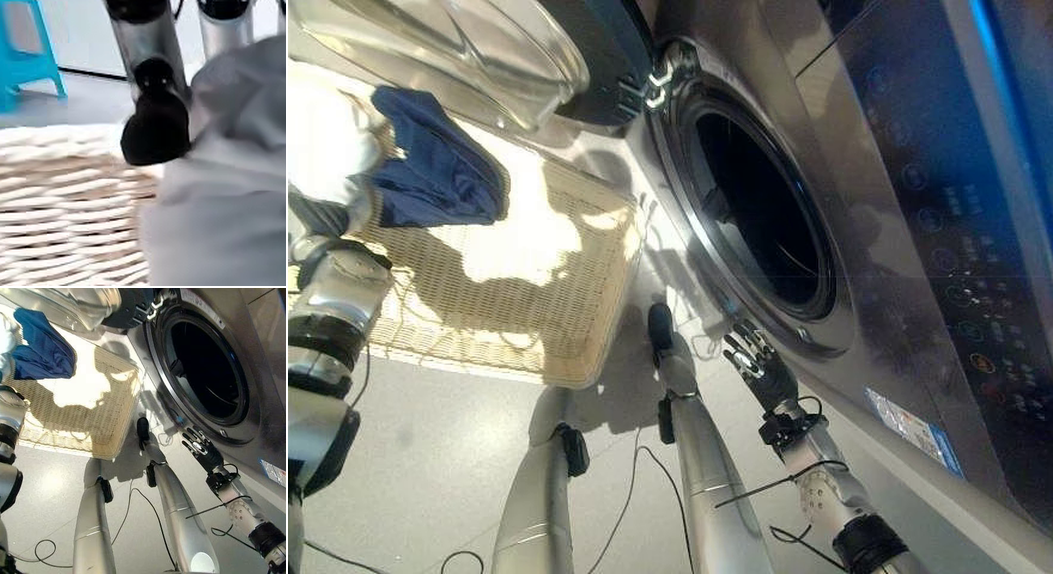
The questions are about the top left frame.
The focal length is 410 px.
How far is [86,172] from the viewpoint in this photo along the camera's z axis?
0.196m

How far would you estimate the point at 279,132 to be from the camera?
8.5cm

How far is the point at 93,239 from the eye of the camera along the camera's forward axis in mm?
200

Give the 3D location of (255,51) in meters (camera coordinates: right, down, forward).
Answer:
(0.025, -0.021, 0.093)

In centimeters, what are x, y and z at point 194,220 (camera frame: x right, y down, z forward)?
(1.2, 1.8, 9.7)

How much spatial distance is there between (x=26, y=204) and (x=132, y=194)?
1.77 inches

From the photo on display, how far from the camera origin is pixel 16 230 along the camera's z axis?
197 mm

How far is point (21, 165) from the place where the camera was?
19.4 centimetres

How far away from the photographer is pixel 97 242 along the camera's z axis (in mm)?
200

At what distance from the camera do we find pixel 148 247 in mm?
107

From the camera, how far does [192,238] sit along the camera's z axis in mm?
97

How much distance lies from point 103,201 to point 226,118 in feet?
0.381

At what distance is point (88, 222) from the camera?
19.9cm

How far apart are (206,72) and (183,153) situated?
21 millimetres

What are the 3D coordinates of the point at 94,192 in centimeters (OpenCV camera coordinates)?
(-2.1, 2.3, 19.7)
